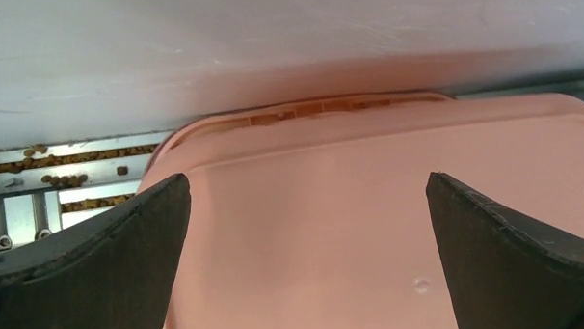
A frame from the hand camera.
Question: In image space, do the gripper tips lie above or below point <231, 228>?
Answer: Above.

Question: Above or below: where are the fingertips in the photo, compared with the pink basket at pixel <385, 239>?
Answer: Above.

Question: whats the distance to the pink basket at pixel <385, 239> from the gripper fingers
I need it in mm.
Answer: Approximately 56 millimeters.

